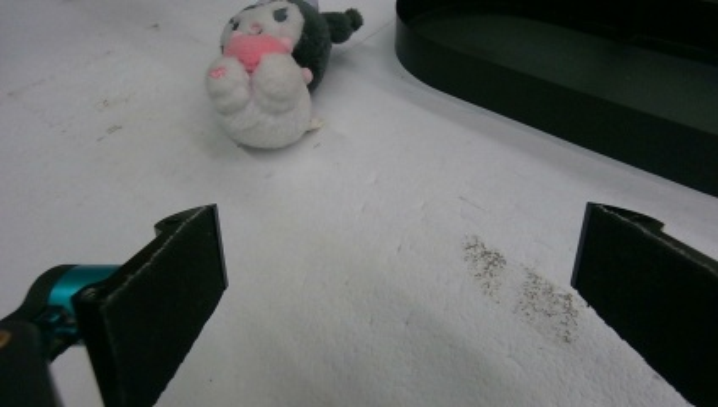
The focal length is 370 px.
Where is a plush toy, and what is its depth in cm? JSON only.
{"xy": [265, 73], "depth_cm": 17.2}
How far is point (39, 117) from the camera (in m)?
0.234
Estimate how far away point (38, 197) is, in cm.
18.8
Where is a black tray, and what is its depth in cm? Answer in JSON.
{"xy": [596, 70], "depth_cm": 25.2}
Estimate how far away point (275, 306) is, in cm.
14.6
